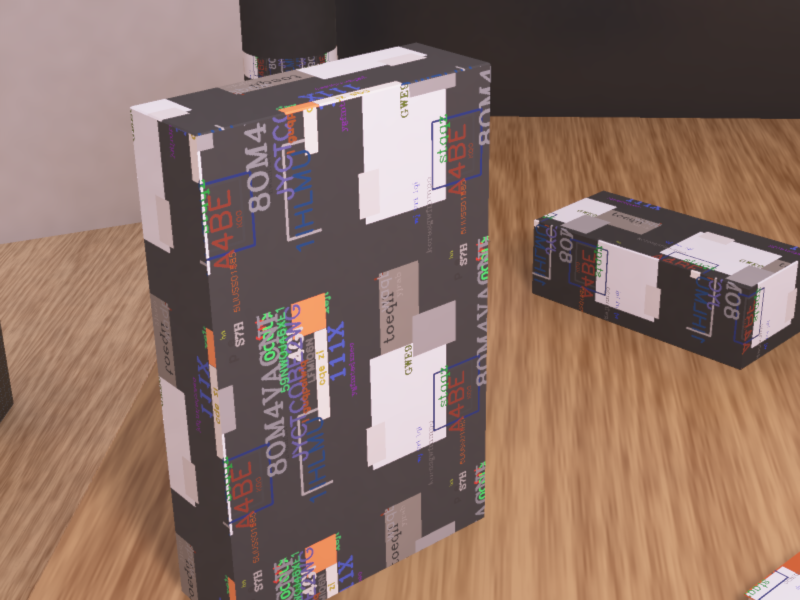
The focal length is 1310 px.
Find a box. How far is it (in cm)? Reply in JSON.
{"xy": [319, 316], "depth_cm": 65.6}
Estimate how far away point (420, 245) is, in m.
0.69
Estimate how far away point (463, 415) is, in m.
0.75
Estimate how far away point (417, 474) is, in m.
0.74
